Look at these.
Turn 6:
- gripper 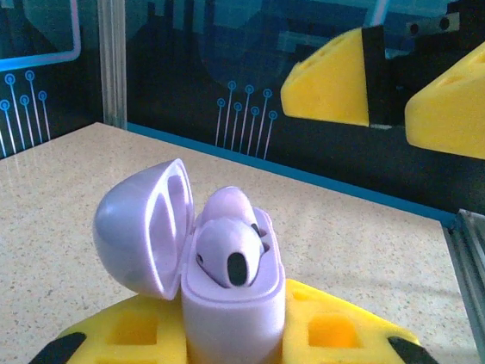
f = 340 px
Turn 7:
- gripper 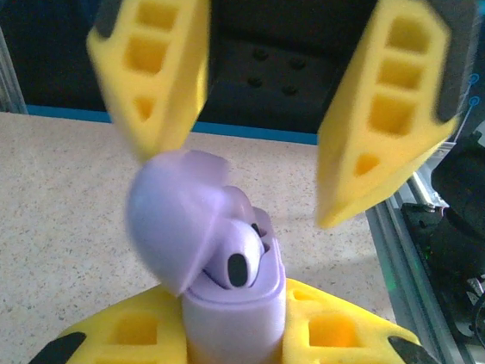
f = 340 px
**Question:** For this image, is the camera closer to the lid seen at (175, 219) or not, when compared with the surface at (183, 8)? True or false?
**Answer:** true

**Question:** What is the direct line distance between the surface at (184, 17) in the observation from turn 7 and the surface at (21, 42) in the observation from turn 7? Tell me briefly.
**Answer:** Approximately 71 cm.

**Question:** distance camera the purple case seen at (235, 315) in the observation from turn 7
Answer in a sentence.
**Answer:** The depth is 6 cm.

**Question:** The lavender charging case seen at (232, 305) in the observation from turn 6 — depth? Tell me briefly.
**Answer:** Approximately 6 cm.

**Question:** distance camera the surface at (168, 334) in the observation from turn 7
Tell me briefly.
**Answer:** Close to 6 cm.

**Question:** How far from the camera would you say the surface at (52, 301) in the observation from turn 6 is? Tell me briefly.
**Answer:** 33 cm, roughly.

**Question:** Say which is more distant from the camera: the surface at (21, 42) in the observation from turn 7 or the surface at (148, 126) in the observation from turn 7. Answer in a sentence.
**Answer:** The more distant is the surface at (21, 42) in the observation from turn 7.

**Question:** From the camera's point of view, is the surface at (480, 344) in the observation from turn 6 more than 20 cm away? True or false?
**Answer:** true

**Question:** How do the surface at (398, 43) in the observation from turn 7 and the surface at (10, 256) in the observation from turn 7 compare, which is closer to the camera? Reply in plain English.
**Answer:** Looks like the surface at (398, 43) in the observation from turn 7.

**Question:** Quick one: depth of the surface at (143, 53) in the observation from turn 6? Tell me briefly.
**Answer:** Around 69 cm.

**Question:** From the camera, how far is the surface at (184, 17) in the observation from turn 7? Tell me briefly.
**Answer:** Looks like 9 cm.

